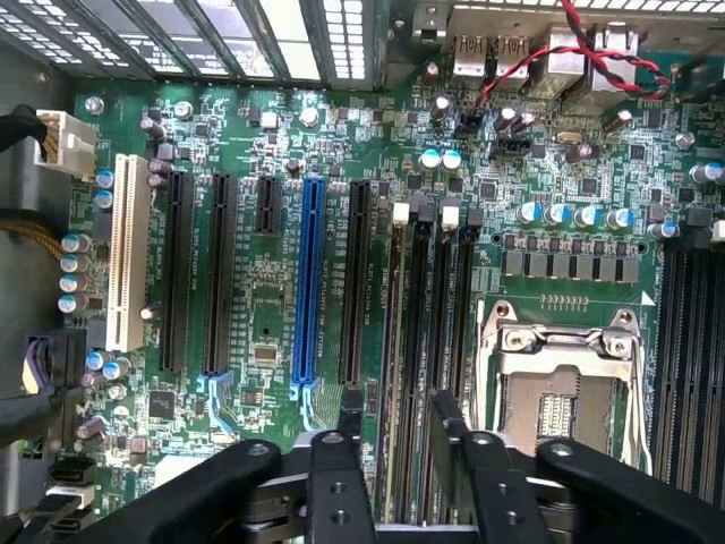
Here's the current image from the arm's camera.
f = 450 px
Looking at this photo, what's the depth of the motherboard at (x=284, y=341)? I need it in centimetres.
20.5 centimetres

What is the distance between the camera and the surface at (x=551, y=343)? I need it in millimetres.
197 millimetres

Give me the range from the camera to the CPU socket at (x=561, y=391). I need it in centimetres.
20.0 centimetres

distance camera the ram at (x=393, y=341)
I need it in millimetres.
202 millimetres

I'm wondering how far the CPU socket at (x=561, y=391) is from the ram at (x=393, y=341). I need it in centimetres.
7.9 centimetres

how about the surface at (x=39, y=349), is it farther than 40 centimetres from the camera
Nope

